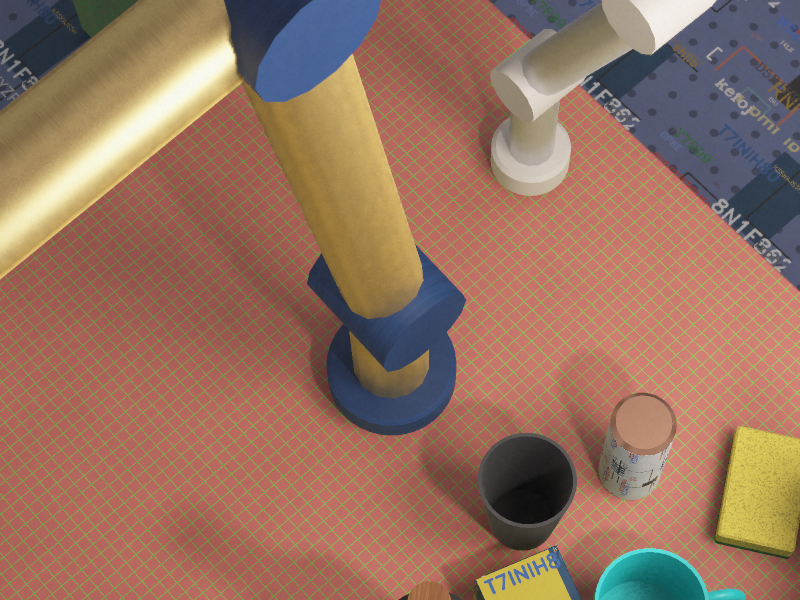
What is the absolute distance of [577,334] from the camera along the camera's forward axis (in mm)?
1724

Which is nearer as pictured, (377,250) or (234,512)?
(377,250)

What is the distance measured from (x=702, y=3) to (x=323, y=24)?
0.44 m

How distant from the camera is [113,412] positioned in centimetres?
170.5

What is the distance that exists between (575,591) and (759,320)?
324 millimetres

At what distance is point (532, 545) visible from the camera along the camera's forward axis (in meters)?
1.63

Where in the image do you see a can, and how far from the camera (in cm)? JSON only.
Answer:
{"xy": [637, 445], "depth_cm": 154.4}

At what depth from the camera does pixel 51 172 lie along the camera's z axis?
38.26 inches

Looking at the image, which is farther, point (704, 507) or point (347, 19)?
point (704, 507)

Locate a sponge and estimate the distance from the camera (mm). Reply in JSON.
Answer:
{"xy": [761, 494], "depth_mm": 1638}

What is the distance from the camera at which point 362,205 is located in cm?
126.6

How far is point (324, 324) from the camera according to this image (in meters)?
1.73

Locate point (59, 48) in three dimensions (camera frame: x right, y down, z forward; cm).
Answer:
(-49.5, -36.5, 282.4)

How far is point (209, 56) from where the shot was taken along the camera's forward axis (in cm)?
99.0

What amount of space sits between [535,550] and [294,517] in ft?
0.68

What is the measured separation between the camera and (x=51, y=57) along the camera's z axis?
2818 millimetres

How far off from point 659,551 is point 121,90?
73.3 cm

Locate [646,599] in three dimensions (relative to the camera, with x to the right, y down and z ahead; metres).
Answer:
(0.206, 0.251, 1.628)

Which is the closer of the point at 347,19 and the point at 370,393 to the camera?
the point at 347,19
